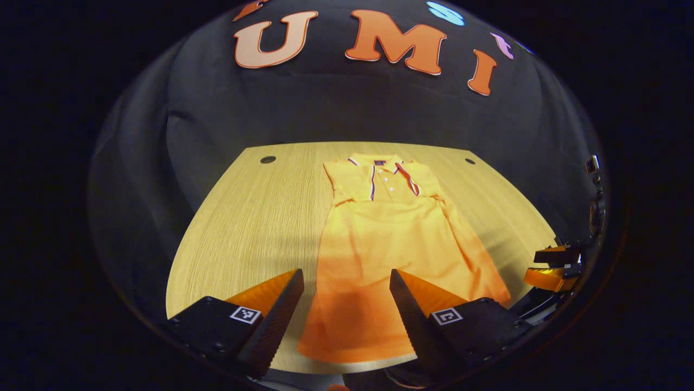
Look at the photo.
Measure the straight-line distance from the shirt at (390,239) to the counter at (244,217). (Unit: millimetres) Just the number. 315
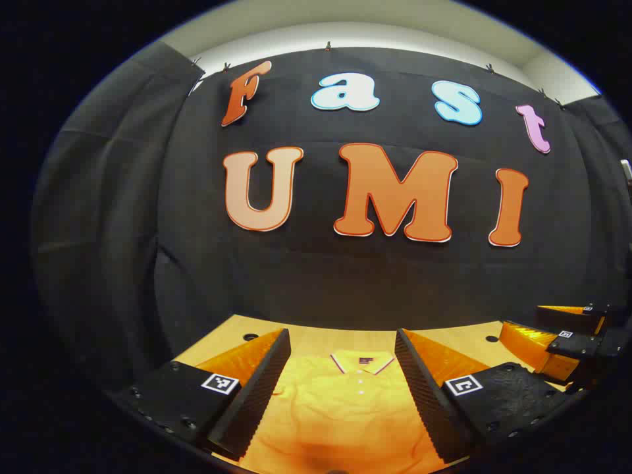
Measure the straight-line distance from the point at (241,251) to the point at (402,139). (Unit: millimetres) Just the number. 703
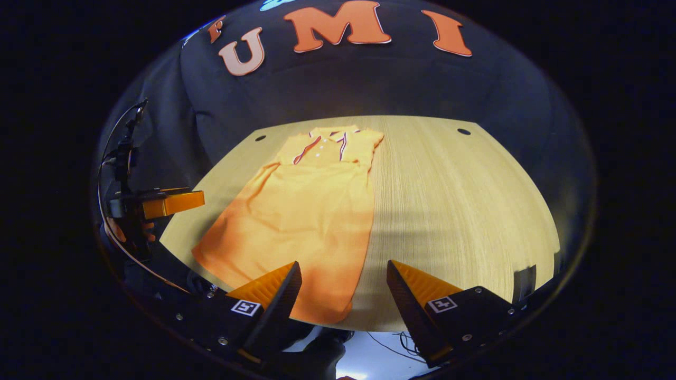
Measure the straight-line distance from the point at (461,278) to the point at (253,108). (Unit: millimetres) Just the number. 946
